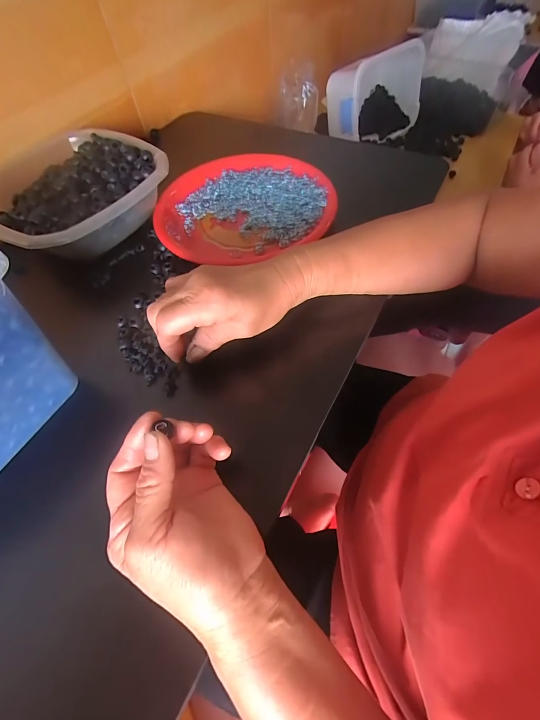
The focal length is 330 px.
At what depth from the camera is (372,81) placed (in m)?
0.876

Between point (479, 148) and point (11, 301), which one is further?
point (479, 148)

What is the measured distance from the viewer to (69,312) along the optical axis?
1.519 ft

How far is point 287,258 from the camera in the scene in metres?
0.291

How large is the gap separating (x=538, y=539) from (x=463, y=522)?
0.036 meters

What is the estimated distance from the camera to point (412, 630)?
20.4cm

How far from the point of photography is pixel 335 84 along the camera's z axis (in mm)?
808

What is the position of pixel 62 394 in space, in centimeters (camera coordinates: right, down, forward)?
(-19.4, 3.2, 30.6)

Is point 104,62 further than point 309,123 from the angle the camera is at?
No

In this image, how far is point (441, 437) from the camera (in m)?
0.243

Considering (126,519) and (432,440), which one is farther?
(432,440)

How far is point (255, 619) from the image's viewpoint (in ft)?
0.611

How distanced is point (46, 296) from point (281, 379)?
0.339 m

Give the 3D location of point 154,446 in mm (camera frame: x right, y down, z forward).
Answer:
(-71, 53, 201)

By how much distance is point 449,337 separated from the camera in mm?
1168

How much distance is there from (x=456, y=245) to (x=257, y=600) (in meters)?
0.334

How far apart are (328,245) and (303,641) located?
296mm

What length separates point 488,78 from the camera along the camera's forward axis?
1013 mm

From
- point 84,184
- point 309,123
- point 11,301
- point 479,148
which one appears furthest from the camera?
point 309,123

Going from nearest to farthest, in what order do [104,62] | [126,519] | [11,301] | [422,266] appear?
[126,519] < [11,301] < [422,266] < [104,62]

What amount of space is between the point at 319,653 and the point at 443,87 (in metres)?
1.362

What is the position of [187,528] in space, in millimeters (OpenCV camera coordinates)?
(-48, 98, 190)

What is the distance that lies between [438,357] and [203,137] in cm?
98.5
